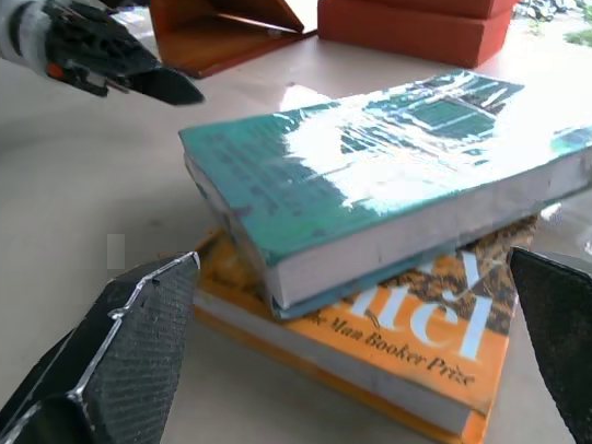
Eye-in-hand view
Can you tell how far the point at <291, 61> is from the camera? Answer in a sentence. Along the camera's viewing axis, the point at <291, 61> is 529 millimetres out.
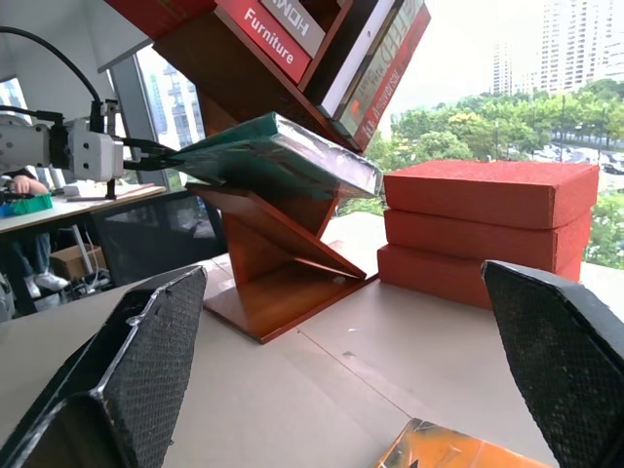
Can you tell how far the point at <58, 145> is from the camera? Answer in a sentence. Along the camera's viewing axis, the point at <58, 145> is 398 millimetres out.
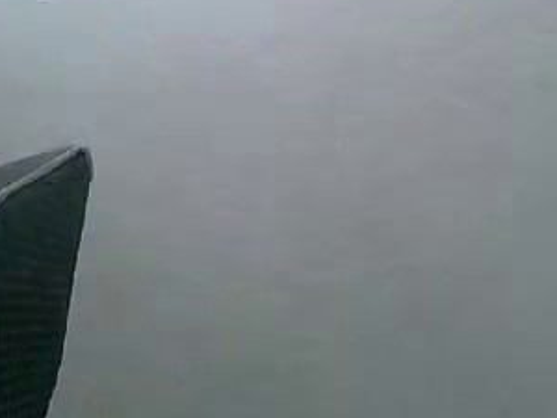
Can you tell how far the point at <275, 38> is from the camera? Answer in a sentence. Along the camera's viewing axis, the point at <275, 38> is 210 millimetres out.
